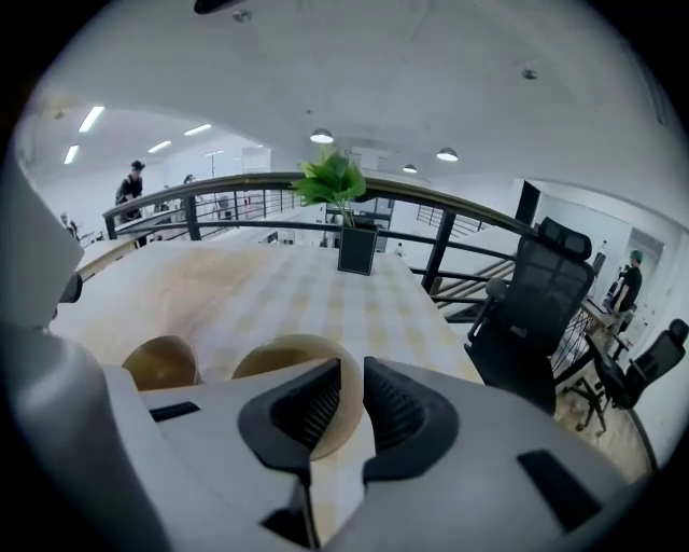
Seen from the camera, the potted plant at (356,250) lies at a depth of 39.1 centimeters.
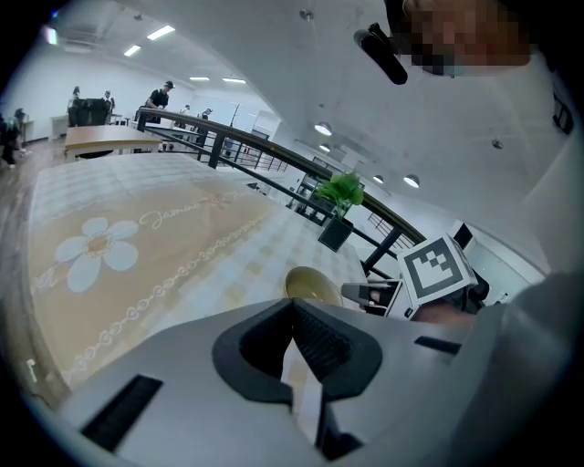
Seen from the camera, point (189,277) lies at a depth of 19.4 centimeters.
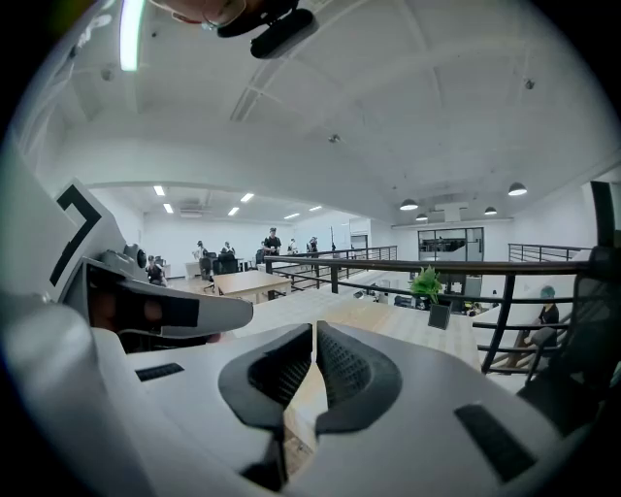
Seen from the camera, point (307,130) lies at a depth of 238.1 centimeters.
